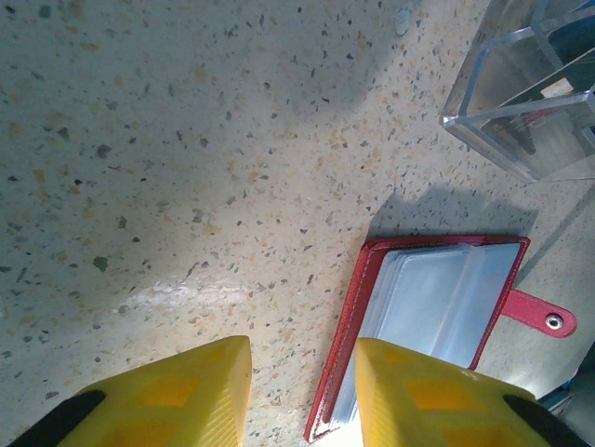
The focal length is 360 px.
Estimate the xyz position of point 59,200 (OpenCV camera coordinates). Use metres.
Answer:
(-0.054, -0.005, 0.081)

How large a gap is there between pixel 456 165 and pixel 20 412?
180 millimetres

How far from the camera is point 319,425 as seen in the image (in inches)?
6.71

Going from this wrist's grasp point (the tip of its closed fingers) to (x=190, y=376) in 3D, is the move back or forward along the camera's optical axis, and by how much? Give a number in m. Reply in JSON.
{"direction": "back", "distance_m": 0.024}

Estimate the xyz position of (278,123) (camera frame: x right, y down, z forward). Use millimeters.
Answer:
(-6, -29, 106)

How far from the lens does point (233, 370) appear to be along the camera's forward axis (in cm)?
7.3

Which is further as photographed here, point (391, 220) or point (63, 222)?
point (391, 220)

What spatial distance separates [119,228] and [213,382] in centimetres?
4.8

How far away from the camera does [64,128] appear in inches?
3.03

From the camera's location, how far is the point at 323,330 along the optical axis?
0.508 ft

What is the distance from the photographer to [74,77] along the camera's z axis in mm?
75

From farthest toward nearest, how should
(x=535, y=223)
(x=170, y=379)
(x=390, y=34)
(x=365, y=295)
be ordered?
1. (x=535, y=223)
2. (x=365, y=295)
3. (x=390, y=34)
4. (x=170, y=379)

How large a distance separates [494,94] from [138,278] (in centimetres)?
14.7

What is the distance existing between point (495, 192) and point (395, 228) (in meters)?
0.079

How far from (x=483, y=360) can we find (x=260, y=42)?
1.001 feet

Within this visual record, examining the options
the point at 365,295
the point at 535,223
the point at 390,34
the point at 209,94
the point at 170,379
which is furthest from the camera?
the point at 535,223

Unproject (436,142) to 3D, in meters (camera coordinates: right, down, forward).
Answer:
(0.058, -0.034, 0.152)

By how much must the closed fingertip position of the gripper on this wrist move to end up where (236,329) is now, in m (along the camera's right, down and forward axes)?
(-0.023, 0.003, 0.034)

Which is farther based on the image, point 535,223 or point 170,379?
point 535,223

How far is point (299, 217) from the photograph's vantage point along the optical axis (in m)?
0.124

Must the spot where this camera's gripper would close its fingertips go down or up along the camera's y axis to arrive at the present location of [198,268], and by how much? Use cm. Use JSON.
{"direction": "up", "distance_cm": 2.1}

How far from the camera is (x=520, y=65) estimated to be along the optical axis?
0.462 feet

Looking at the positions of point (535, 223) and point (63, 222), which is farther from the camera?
point (535, 223)

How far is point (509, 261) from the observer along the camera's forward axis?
0.736ft

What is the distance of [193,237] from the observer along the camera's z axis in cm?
10.4

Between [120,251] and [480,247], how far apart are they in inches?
6.93

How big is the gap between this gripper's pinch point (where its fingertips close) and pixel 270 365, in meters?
0.057
